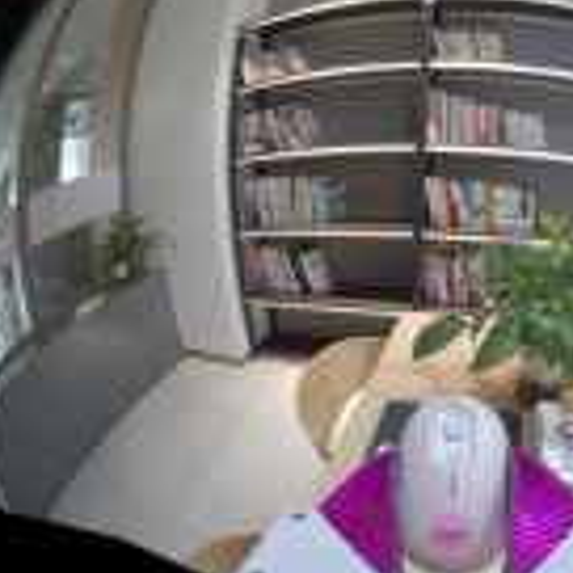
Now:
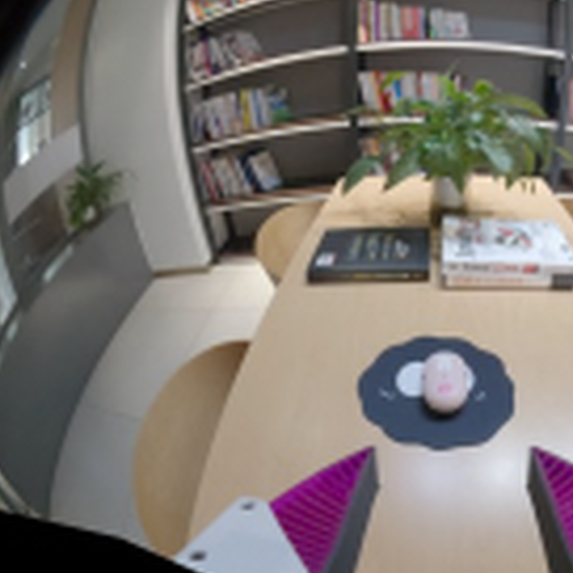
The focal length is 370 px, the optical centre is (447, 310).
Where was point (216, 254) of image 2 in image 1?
[255, 349]
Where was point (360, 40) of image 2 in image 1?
[429, 138]
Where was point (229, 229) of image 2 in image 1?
[272, 324]
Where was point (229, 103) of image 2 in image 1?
[283, 188]
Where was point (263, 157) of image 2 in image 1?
[315, 256]
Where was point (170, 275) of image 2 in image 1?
[203, 358]
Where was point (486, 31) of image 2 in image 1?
[562, 139]
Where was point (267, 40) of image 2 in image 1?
[327, 122]
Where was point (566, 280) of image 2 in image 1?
out of view
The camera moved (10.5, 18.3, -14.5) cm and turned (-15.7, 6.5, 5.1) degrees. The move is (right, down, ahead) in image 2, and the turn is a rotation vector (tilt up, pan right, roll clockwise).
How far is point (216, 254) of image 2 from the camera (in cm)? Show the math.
In image 1: (255, 349)
Lens distortion: too large to triangulate
Estimated depth ≈ 220.5 cm
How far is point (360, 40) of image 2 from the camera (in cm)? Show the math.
In image 1: (429, 138)
Lens distortion: too large to triangulate
Estimated depth ≈ 151.2 cm
